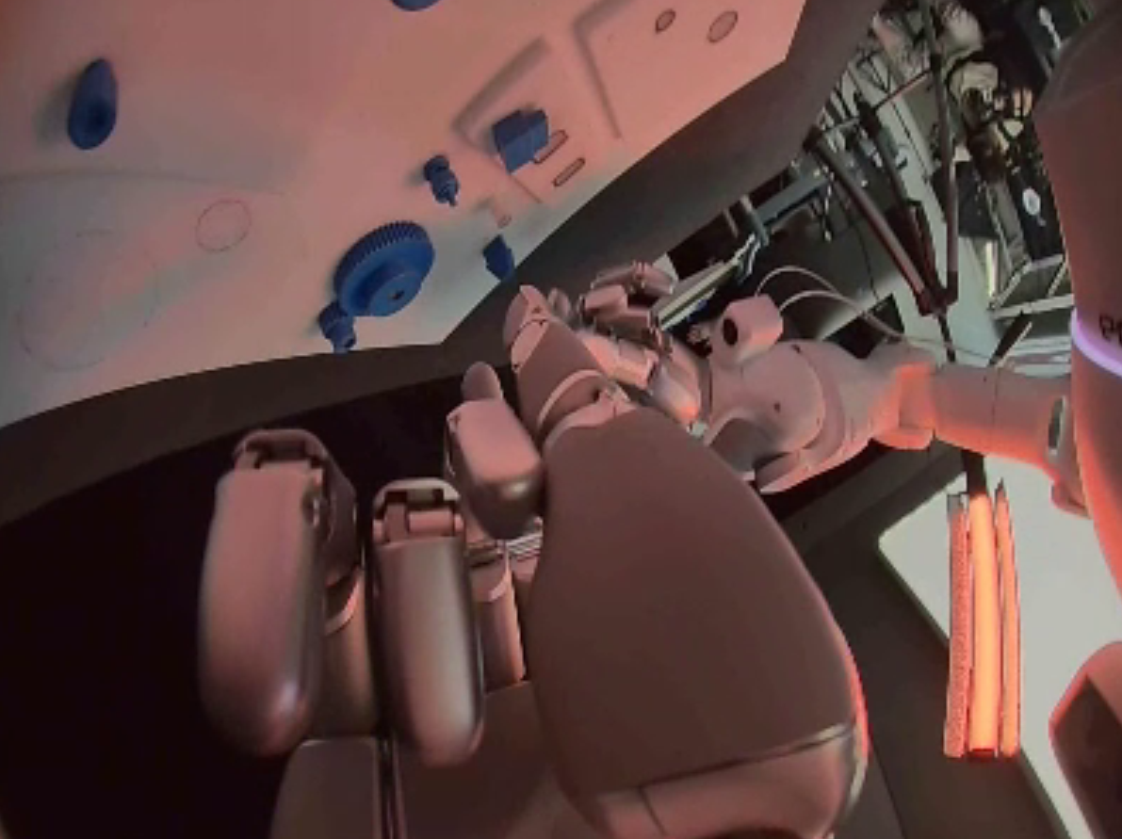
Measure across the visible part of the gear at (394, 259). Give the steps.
True size ≈ 6.1 cm
Edges: (344, 310), (426, 228)
Size in pixels = sqrt((426 - 344)^2 + (310 - 228)^2) = 116 px
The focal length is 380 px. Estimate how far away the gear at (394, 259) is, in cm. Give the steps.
Distance = focal length * true size / size in pixels = 380 * 6.1 / 116 = 20.0 cm
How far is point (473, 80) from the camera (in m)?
0.131
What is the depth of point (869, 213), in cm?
53.4
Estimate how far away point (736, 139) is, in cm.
35.8
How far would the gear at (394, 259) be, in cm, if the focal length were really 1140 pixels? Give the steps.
Distance = focal length * true size / size in pixels = 1140 * 6.1 / 116 = 59.9 cm
